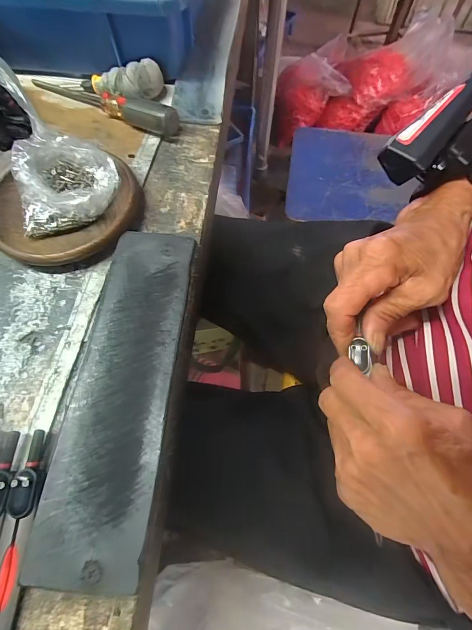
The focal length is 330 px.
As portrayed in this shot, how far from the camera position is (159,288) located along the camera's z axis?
0.230 meters

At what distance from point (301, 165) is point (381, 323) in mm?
911

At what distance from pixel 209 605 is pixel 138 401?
10.82 inches

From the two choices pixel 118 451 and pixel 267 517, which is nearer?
pixel 118 451

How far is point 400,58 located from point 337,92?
0.191 m

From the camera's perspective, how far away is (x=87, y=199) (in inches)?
9.30

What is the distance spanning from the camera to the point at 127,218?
246mm

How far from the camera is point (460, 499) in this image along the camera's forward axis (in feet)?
0.488

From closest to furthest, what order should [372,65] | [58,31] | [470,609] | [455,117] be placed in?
1. [470,609]
2. [455,117]
3. [58,31]
4. [372,65]

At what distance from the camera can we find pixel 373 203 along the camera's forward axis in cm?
94.9

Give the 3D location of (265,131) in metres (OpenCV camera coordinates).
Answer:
(0.083, -0.518, 0.918)

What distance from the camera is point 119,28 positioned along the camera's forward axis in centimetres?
28.4

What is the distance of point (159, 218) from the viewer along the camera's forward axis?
10.58 inches

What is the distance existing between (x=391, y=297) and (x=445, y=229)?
5.5 centimetres

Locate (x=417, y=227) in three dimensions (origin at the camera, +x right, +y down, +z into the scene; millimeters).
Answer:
(117, -57, 213)

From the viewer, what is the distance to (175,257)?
0.239 m

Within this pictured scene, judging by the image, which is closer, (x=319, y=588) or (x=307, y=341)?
(x=319, y=588)

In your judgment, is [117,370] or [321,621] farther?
[321,621]

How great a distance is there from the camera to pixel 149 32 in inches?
11.18

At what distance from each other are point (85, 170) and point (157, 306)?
0.134 meters

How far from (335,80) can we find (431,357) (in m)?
1.137

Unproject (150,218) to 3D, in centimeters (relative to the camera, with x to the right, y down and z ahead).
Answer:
(-7.1, -8.0, 26.8)

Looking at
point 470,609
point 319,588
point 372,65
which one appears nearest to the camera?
point 470,609
